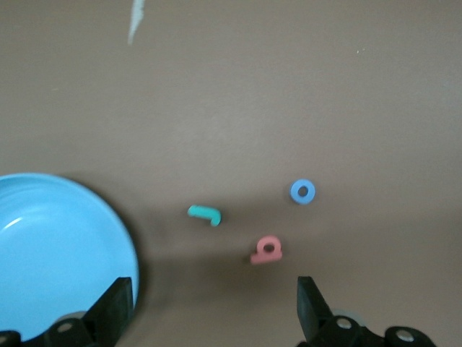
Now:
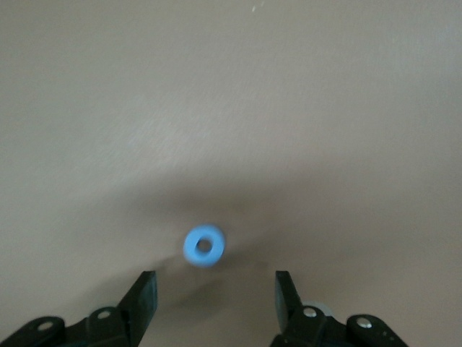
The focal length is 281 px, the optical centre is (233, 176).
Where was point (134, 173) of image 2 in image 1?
[268, 138]
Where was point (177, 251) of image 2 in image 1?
[284, 192]
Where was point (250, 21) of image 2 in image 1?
[355, 57]
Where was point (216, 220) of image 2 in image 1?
[311, 177]
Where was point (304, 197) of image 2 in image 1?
[369, 174]
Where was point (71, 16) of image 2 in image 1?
[249, 38]
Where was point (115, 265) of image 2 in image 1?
[245, 192]
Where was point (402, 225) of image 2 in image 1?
[431, 205]
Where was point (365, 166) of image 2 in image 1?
[412, 162]
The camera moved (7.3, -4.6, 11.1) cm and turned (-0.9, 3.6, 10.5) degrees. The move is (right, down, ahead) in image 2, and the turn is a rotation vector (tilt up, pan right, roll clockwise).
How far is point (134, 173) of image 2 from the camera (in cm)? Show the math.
Same point in image 1: (268, 138)
Lens distortion: small
With the camera's turn undone = (268, 138) rotated by (0.9, -3.6, -10.5) degrees = (242, 130)
Shift in x = 242 - 134 = 108 px
Pixels from centre = 242 - 233 = 9 px
Depth = (focal length * move right - pixels from centre * move ahead) / shift = (281 * 7.3 - 9 * 11.1) / 108 = (2051.3 - 99.9) / 108 = 1951.4 / 108 = 18.1 cm
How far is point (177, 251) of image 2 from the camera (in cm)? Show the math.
Same point in image 1: (284, 192)
Lens distortion: small
With the camera's turn undone = (284, 192) rotated by (0.9, -3.6, -10.5) degrees = (268, 180)
Shift in x = 268 - 177 = 91 px
Pixels from centre = 268 - 233 = 35 px
Depth = (focal length * move right - pixels from centre * move ahead) / shift = (281 * 7.3 - 35 * 11.1) / 91 = (2051.3 - 388.5) / 91 = 1662.8 / 91 = 18.3 cm
